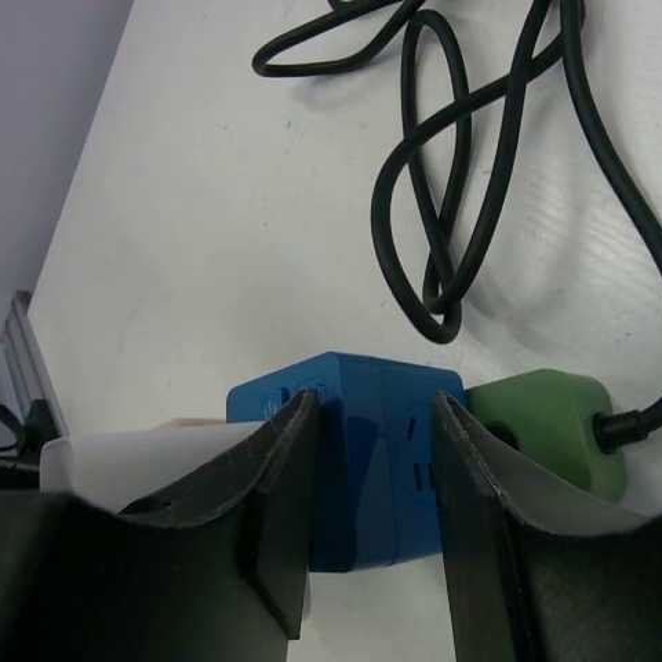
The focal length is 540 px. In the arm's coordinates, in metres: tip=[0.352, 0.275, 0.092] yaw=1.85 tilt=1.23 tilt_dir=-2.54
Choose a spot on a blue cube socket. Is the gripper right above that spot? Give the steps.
Blue cube socket: pixel (374, 493)
Going straight down, the gripper lands at: (375, 404)
Error right in the picture: about -0.001 m
Error up in the picture: about -0.024 m
Picture right, in the arm's axes = (cos(yaw), sin(yaw)) = (cos(1.85), sin(1.85)) = (-0.276, 0.961)
Picture up, in the arm's axes = (-sin(yaw), cos(yaw)) = (-0.961, -0.276)
Move = error right * picture right + error up * picture up = -0.001 * (-0.276, 0.961) + (-0.024) * (-0.961, -0.276) = (0.023, 0.006) m
Target = tip + move = (0.352, 0.275) + (0.023, 0.006) = (0.375, 0.281) m
Distance to move = sqrt(0.023^2 + 0.006^2) = 0.024 m
Lined up (within 0.02 m)? 0.024 >= 0.02, so no
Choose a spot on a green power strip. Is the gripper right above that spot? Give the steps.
Green power strip: pixel (542, 410)
Going straight down, the gripper lands at: (375, 404)
Error right in the picture: about 0.023 m
Error up in the picture: about 0.001 m
Picture right, in the arm's axes = (cos(yaw), sin(yaw)) = (cos(1.85), sin(1.85)) = (-0.276, 0.961)
Picture up, in the arm's axes = (-sin(yaw), cos(yaw)) = (-0.961, -0.276)
Move = error right * picture right + error up * picture up = 0.023 * (-0.276, 0.961) + 0.001 * (-0.961, -0.276) = (-0.007, 0.022) m
Target = tip + move = (0.352, 0.275) + (-0.007, 0.022) = (0.345, 0.297) m
Distance to move = sqrt((-0.007)^2 + 0.022^2) = 0.023 m
Lined up (within 0.02 m)? 0.023 >= 0.02, so no
